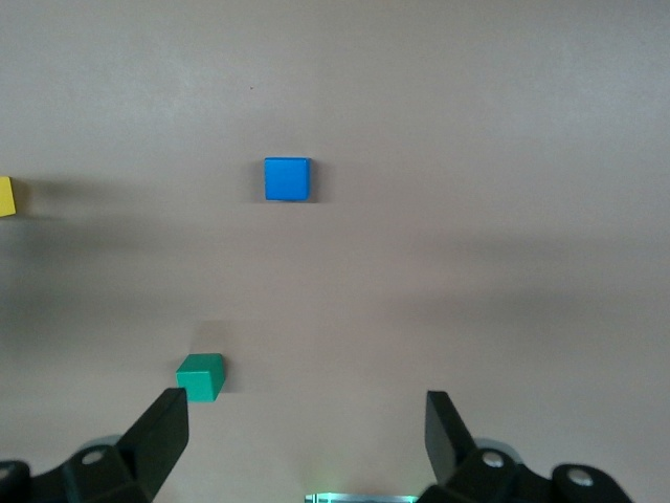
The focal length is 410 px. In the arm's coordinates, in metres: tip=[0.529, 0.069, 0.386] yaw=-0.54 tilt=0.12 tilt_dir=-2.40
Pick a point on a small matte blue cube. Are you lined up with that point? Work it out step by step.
Small matte blue cube: pixel (287, 173)
Spot straight below the gripper: (336, 231)
Gap right in the image ≈ -0.055 m
Gap up in the image ≈ 0.079 m
Image right, in the arm's axes = (cos(yaw), sin(yaw)) = (cos(-0.54), sin(-0.54)) = (0.858, -0.514)
Image up, in the arm's axes = (-sin(yaw), cos(yaw)) = (0.514, 0.858)
Move = gap right * image right + gap up * image up = -0.055 * (0.858, -0.514) + 0.079 * (0.514, 0.858) = (-0.007, 0.096) m
Goal = tip + move = (0.529, 0.069) + (-0.007, 0.096) = (0.522, 0.165) m
Length of the move = sqrt((-0.007)^2 + 0.096^2) = 0.096 m
Lined up (within 0.02 m)? 0.096 >= 0.02, so no
